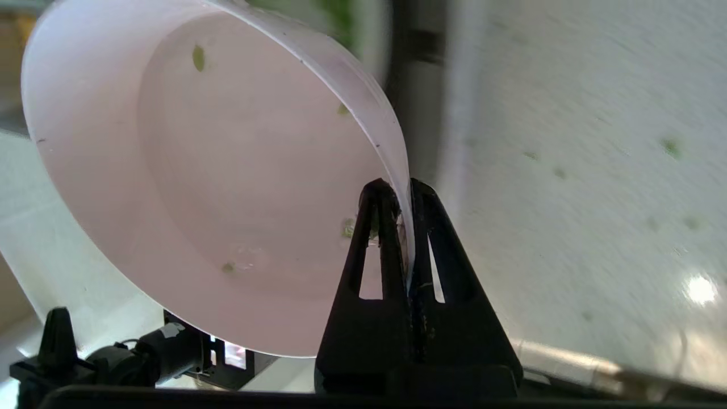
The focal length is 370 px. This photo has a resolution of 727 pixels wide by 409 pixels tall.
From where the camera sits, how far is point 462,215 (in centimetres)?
35.5

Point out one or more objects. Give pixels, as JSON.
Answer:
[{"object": "white bowl", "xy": [216, 171]}]
